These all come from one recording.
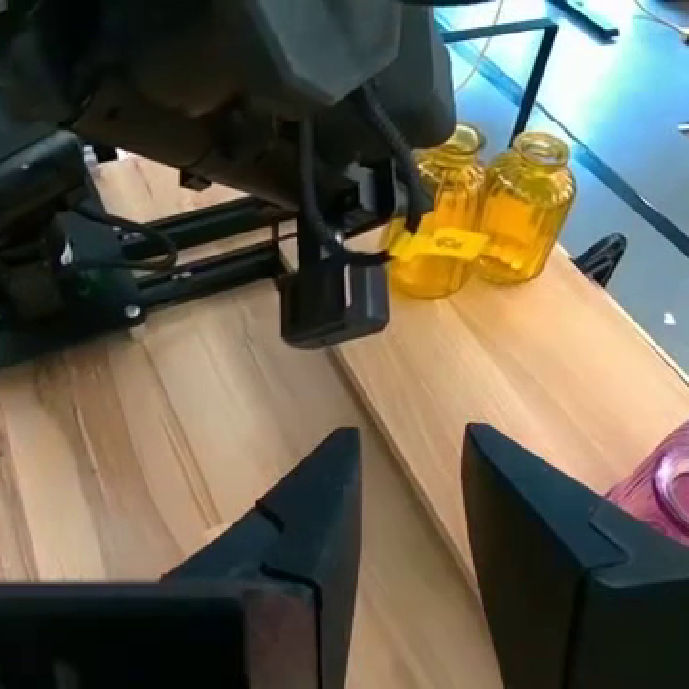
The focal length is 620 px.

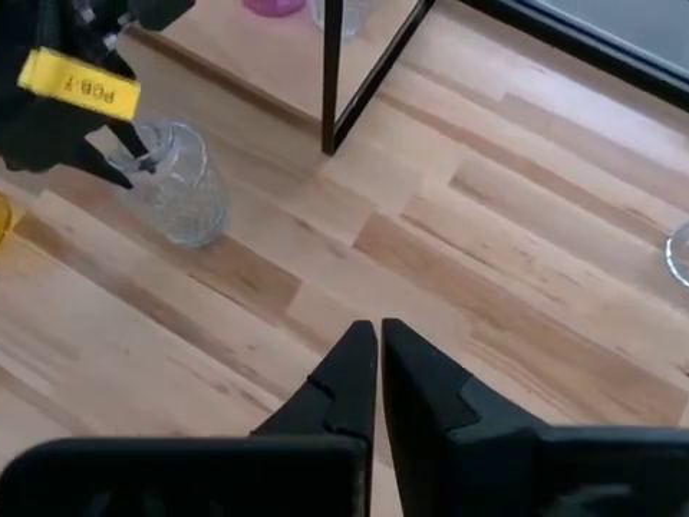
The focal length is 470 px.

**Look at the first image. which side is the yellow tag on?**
right

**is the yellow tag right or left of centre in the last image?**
left

